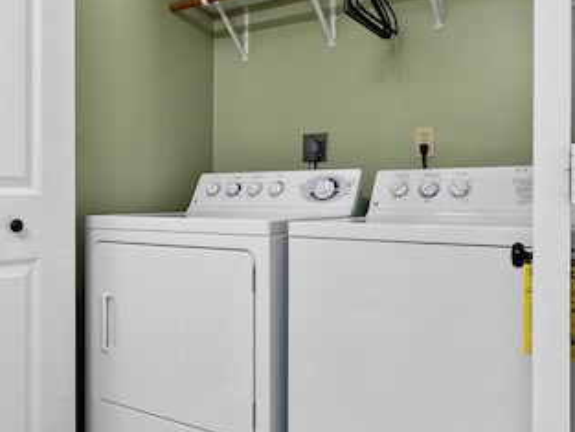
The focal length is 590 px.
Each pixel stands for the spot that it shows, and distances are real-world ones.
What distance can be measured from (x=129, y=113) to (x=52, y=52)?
1.89ft

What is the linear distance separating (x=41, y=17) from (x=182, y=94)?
2.99 ft

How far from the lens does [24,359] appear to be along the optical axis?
1.71m

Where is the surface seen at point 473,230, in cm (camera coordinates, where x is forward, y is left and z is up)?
(139, -41, -3)

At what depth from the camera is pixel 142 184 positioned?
236cm

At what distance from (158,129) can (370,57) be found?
0.92m

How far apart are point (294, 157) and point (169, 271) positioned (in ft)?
3.08

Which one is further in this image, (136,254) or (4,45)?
(136,254)

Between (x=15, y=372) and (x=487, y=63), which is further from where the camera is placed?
(x=487, y=63)

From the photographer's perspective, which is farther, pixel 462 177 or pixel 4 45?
pixel 462 177

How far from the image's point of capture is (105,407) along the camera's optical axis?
195cm

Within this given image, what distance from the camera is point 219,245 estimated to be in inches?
67.0

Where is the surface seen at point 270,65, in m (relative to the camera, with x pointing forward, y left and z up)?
(2.58, 0.08, 0.68)

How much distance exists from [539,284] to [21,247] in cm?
136

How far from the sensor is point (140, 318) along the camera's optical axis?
6.12 feet

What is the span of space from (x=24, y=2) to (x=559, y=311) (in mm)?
1580

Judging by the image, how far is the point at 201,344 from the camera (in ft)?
5.72

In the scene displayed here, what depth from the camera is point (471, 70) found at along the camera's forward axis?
219 centimetres

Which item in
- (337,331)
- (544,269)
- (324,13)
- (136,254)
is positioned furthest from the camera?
(324,13)

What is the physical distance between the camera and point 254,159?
2.64 m

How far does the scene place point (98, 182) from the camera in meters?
2.14

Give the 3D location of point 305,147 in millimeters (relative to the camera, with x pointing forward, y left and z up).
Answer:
(2467, -69, 290)

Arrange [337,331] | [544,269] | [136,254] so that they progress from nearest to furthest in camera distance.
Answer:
[544,269] → [337,331] → [136,254]
